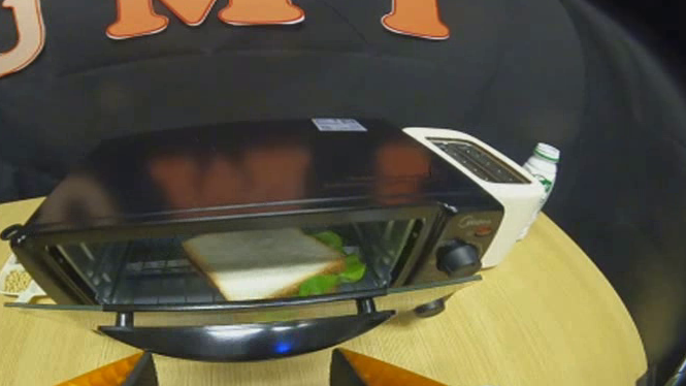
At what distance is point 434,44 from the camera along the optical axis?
2.197 feet

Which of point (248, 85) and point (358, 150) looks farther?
point (248, 85)

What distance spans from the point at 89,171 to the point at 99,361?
0.789 feet

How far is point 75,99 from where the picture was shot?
54.0 cm

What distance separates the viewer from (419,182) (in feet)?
0.90

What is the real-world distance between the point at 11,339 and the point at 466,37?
1.05 meters

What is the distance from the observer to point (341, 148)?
0.33m

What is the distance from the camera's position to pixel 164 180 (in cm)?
24.8

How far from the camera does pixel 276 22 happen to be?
0.57 m

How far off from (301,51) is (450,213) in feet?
1.74

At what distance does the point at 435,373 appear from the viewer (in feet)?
0.99

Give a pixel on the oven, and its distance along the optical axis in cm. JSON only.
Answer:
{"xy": [253, 219], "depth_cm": 21.0}

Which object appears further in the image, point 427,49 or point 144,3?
point 427,49

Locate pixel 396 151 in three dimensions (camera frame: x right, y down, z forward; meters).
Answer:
(0.055, -0.048, 0.332)

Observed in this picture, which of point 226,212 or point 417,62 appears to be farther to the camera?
point 417,62

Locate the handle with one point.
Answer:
(246,341)

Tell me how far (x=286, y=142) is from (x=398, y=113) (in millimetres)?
492

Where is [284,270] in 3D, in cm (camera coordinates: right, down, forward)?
(-5.0, 7.7, 28.3)

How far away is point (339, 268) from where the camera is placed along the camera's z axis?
295mm

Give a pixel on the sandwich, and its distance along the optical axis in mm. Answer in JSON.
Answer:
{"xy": [262, 263], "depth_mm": 291}
